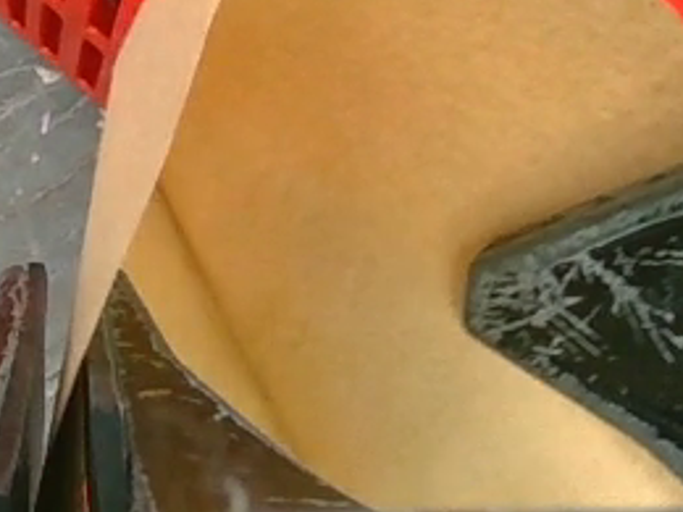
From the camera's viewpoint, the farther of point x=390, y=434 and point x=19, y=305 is point x=390, y=434.
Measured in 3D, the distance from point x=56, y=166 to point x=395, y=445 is 0.237 m.
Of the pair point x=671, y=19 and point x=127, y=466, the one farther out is point x=671, y=19.
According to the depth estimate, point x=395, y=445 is 0.162 m from the camera.
